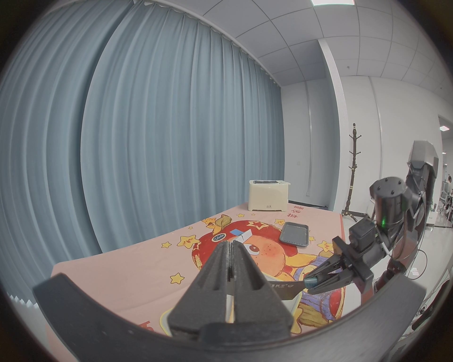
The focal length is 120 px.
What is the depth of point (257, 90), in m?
1.747
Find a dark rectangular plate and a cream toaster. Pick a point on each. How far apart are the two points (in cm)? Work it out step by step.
Dark rectangular plate: pixel (293, 233), depth ~ 42.6 cm
Cream toaster: pixel (268, 194), depth ~ 64.7 cm
Offset in the image plane ~ 13.8 cm
Depth offset = 64.7 - 42.6 = 22.1 cm
Straight-line distance = sqrt(offset in the image plane**2 + depth offset**2) = sqrt(13.8**2 + 22.1**2) = 26.1 cm
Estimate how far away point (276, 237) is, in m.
0.419
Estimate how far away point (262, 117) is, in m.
1.886
